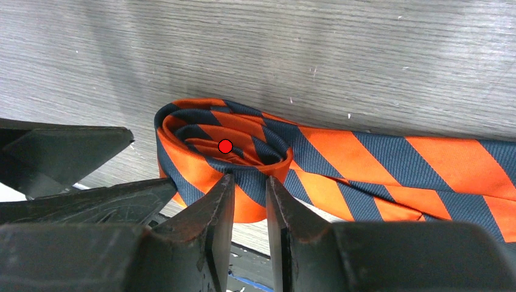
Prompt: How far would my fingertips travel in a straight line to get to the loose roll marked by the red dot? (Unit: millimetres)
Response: approx 26 millimetres

